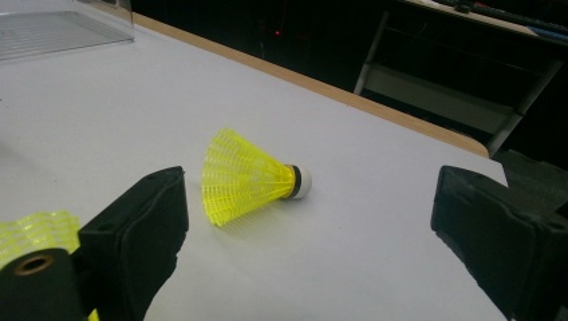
Input: Of the spot at [310, 32] and the spot at [117, 143], which has the smaller depth?
Output: spot at [117, 143]
Input: Depth of the spot at [166, 201] from the viewer (millimeters)? Roughly is fine. Just the number.
Output: 76
Input: What's the camera's distance to the spot at [302, 288] (millimeters)? Roughly is fine. Just the number.
Output: 178
Input: i need the depth for the spot at [342, 117]
(in millimeters) Roughly is fine. Just the number.
Output: 372
Input: The spot at [387, 30] — depth (millimeters)? Roughly is fine. Just the number.
Output: 1547
Input: how far away is the spot at [259, 34] from the camera in this shot
(in millimeters) Roughly is fine. Just the number.
Output: 1724
Input: Now find how far the spot at [387, 30] is from the spot at [259, 34]. (in millimeters) Roughly is fine. Just the number.
Output: 726
